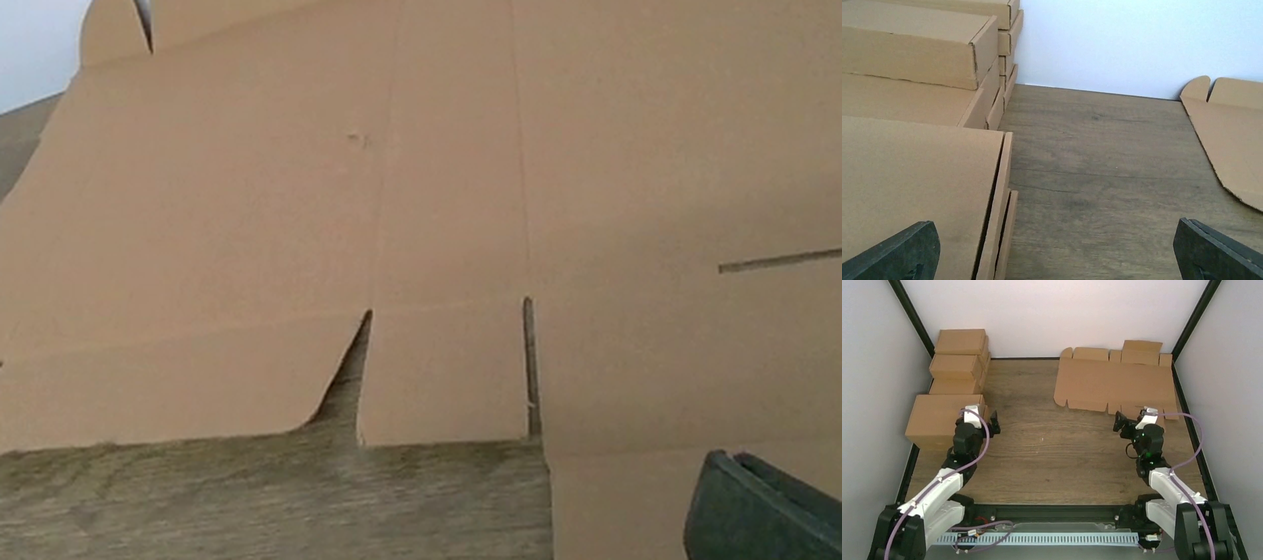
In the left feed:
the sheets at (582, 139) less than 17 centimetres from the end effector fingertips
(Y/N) N
